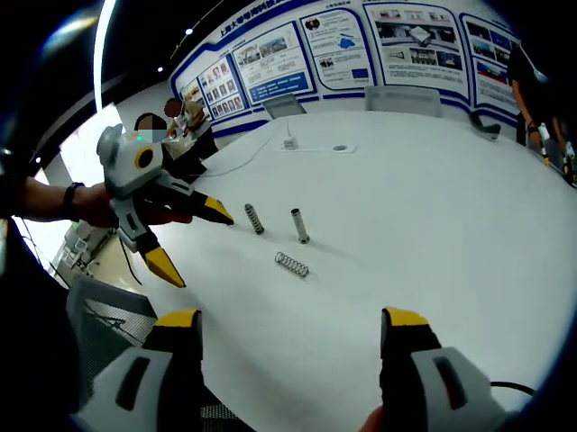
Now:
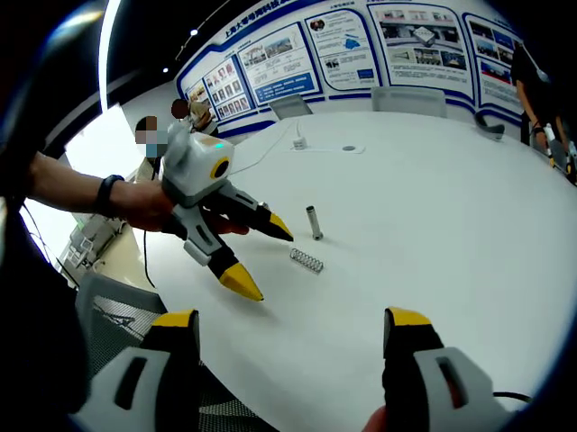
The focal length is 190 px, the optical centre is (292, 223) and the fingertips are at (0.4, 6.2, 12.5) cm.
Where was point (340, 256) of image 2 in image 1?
[328, 260]
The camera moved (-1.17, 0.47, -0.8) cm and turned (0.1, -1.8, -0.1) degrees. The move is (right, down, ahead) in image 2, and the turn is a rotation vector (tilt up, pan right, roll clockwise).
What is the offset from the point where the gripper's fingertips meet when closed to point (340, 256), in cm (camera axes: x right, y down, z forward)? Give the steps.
Same point in image 1: (328, 260)
Lens distortion: small
Without the rotation = (328, 260) rotated by (-0.1, 1.8, 0.1) degrees = (334, 261)
Shift in x = 334 - 340 = -6 px, too small to triangulate
Estimated depth ≈ 25.3 cm
Right of the camera ≈ 6.6 cm
Down from the camera ≈ 4.7 cm
Offset = (right, down, depth) - fingertips = (6.6, 4.7, 25.3) - (0.4, 6.2, 12.5) = (6.2, -1.5, 12.8) cm
Is that point where the fingertips would close? no
